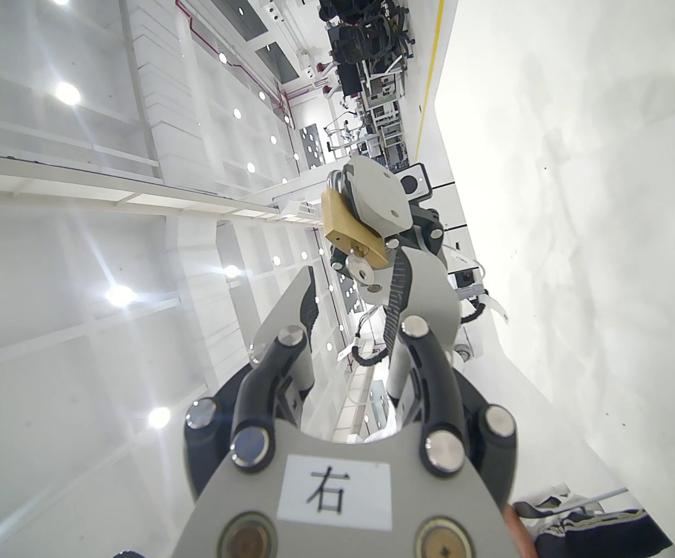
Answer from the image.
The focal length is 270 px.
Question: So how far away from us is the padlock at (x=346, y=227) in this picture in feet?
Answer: About 0.5 feet.

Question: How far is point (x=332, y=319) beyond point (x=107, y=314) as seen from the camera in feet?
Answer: About 12.1 feet.

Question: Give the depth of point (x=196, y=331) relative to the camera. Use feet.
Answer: About 12.8 feet.

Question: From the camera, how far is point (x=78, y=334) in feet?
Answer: About 8.8 feet.

